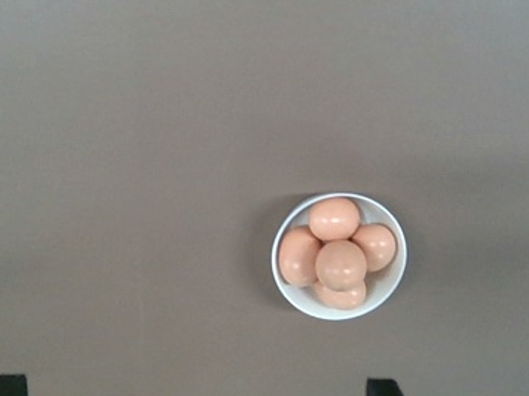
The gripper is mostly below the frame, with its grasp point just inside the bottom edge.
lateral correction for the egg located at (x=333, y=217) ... Right
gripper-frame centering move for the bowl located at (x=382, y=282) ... Right 14.4 cm, down 7.3 cm
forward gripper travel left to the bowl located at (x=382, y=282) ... 35.0 cm
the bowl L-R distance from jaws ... Right 14.4 cm
